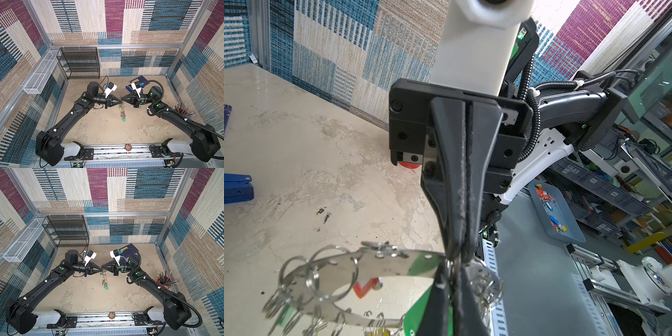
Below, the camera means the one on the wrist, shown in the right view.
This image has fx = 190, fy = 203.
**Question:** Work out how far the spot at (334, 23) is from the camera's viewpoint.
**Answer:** It's 55.3 cm away.

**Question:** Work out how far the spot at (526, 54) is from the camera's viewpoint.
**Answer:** It's 19.9 cm away.

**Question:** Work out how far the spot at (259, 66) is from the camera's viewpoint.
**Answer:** It's 61.0 cm away.

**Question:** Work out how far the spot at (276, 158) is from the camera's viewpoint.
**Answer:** It's 41.4 cm away.

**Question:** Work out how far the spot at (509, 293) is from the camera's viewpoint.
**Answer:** It's 48.2 cm away.

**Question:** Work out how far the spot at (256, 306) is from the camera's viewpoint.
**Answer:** It's 26.7 cm away.

